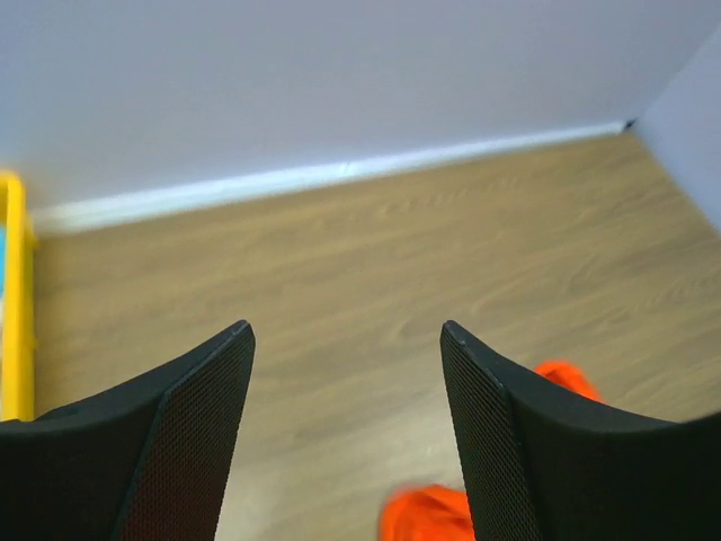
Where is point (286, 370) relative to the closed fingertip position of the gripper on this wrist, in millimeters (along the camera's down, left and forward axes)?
(81, 75, 318)

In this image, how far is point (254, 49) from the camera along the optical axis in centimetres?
44.2

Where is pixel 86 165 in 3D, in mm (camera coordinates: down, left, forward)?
(-125, 313, 493)

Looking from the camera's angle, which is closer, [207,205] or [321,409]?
[321,409]

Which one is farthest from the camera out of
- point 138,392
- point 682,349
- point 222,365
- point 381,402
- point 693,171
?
point 693,171

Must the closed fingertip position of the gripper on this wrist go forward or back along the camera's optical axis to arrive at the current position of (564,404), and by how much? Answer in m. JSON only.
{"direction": "back", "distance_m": 0.070}

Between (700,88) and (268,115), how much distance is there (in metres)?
0.674

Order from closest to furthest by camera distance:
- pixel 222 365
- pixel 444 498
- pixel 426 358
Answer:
pixel 222 365 → pixel 444 498 → pixel 426 358

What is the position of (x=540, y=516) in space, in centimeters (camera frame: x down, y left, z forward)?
(3.7, -2.7, 6.8)

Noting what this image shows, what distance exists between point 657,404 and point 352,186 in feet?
1.516

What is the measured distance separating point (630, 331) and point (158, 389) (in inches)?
23.74

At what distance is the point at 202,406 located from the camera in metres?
0.101

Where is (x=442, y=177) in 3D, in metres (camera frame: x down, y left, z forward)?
(-0.144, -0.115, 0.645)

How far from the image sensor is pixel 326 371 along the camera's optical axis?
1.550 feet

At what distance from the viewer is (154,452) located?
79mm

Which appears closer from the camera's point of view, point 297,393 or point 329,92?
point 297,393

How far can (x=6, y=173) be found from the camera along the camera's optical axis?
46.9cm

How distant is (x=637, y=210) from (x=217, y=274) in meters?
0.617

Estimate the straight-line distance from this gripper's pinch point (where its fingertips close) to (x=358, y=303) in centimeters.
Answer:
37.0

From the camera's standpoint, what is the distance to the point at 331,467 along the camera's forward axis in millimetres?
425

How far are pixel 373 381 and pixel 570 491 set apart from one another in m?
0.425

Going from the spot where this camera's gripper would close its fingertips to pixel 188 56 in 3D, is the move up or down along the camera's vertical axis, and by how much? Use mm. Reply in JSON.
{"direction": "up", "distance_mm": 233}

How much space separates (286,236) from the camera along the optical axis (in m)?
0.553

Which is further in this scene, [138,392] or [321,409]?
[321,409]

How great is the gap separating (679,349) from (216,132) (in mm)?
630

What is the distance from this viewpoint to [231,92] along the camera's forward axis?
18.75 inches

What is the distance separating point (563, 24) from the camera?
1.800 ft
